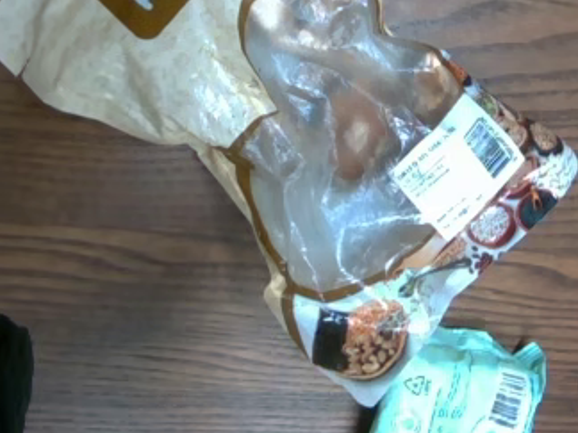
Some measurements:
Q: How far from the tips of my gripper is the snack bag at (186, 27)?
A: approx. 0.133 m
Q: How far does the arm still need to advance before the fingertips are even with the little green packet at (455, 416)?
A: approx. 0.107 m
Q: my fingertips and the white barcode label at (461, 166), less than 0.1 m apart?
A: no
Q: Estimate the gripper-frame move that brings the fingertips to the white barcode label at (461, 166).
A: 0.064 m to the right, 0.038 m down and 0.134 m forward
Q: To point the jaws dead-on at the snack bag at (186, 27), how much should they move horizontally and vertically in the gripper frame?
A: 0.039 m to the left and 0.020 m up
